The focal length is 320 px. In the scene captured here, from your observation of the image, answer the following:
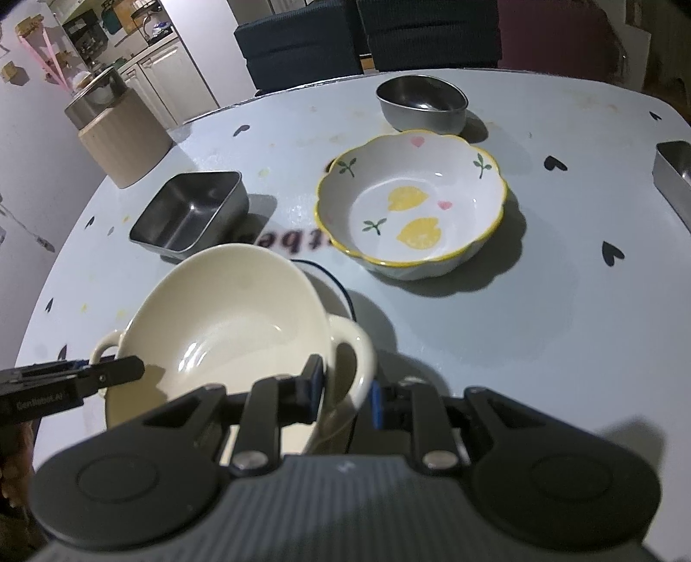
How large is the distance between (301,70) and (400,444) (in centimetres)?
95.0

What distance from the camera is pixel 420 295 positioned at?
22.9cm

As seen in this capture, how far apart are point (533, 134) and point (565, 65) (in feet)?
5.201

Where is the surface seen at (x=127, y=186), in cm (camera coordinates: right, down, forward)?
(-40.7, -19.8, 46.9)

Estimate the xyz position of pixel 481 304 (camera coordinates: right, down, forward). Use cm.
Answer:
(9.5, 0.7, 21.3)

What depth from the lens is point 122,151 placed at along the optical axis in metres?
0.411

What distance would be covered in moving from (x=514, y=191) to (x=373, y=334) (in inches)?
7.22

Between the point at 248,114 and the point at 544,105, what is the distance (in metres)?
0.455

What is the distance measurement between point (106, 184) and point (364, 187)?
0.608 m

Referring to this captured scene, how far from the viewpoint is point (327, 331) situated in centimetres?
14.5

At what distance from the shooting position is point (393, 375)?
20.7 cm

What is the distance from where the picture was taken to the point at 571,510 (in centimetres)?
3.5

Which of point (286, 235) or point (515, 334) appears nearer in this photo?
point (515, 334)

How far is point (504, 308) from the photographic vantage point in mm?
207

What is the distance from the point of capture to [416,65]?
714 millimetres

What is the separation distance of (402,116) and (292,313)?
0.789 ft

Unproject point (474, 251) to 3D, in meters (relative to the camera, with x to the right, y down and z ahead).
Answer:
(0.086, -0.029, 0.203)

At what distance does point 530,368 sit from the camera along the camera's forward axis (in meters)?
0.183

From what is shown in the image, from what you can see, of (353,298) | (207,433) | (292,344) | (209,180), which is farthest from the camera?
(209,180)

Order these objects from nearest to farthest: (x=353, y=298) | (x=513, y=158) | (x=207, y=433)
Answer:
1. (x=207, y=433)
2. (x=353, y=298)
3. (x=513, y=158)

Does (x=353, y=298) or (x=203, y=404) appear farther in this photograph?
(x=353, y=298)

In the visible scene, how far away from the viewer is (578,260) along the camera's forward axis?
206 mm

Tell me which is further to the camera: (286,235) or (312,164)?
(312,164)
